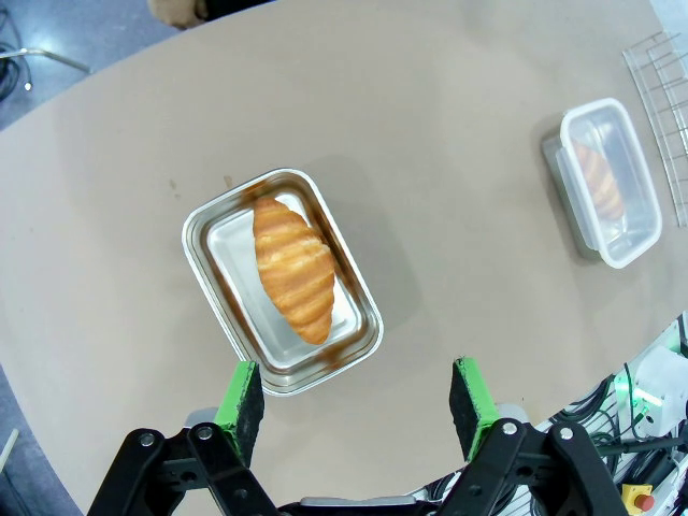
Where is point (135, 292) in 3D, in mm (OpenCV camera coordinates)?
(-214, 30, 362)

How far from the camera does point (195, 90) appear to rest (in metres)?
0.361

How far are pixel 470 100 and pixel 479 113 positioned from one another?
0.72 inches

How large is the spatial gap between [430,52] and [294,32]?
0.154 meters

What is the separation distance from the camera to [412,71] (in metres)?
0.389

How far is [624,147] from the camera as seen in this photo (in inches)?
15.19

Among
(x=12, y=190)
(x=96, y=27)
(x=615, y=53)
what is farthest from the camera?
(x=96, y=27)

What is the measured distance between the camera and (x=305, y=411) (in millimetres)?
389

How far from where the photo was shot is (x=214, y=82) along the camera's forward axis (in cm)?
36.3

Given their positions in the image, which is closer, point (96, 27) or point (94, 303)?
point (94, 303)

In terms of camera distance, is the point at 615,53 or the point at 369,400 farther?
the point at 615,53

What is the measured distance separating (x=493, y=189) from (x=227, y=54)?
1.071 ft

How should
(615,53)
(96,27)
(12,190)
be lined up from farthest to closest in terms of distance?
(96,27), (615,53), (12,190)

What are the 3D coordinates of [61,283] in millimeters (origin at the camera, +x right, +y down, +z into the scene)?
(-309, 21, 349)

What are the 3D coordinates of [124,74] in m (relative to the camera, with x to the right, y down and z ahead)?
(-0.243, -0.209, 0.348)

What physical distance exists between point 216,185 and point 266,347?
169 millimetres

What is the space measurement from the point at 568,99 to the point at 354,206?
0.323 meters

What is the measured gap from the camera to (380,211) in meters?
0.390

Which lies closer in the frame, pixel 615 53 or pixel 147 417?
pixel 147 417

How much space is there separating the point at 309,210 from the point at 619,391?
26.99 inches

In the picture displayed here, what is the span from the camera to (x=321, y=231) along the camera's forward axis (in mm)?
373

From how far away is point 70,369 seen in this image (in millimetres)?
353

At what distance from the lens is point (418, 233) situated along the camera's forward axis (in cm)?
39.6
